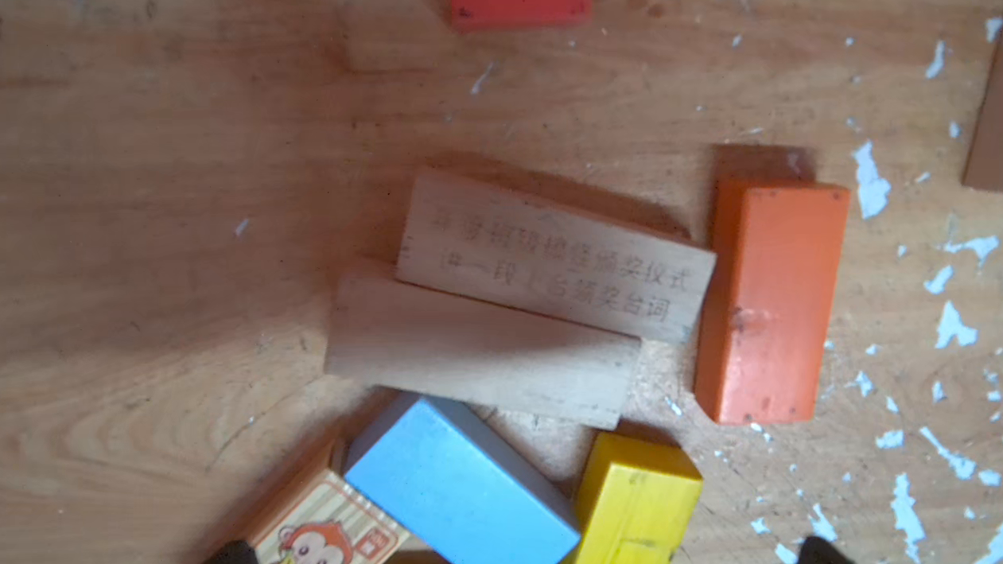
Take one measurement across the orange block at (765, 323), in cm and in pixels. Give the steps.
True size ≈ 6.0 cm
Endpoints: (753, 421), (785, 182)
Size in pixels = sqrt((785 - 753)^2 + (421 - 182)^2) = 241 px
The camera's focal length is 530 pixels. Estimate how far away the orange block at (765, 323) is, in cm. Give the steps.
Depth = focal length * true size / size in pixels = 530 * 6.0 / 241 = 13.2 cm
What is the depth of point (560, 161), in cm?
13.6
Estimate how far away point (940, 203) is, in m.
0.15
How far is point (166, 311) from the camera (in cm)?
13.2
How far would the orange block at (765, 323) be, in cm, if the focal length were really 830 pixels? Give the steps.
Depth = focal length * true size / size in pixels = 830 * 6.0 / 241 = 20.7 cm
